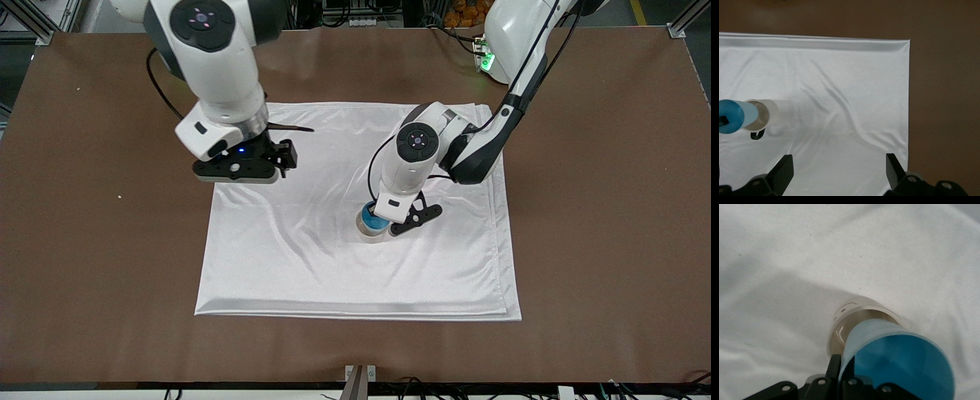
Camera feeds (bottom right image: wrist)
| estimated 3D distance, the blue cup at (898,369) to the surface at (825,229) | 205 mm |
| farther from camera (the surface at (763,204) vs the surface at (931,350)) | The surface at (763,204) |
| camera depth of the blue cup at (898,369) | 203 mm |
